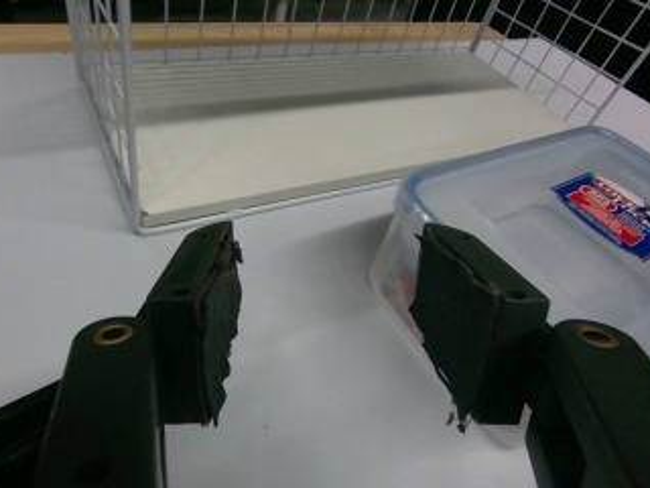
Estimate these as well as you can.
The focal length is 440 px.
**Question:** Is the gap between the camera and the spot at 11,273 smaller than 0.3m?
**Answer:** Yes

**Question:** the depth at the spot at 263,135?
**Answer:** 0.291m

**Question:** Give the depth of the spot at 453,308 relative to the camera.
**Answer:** 0.091m

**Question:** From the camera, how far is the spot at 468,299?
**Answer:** 0.086m

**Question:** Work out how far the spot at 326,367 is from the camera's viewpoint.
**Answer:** 0.204m

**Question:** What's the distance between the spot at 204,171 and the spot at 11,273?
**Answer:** 0.112m

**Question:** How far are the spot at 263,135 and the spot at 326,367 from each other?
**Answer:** 0.161m

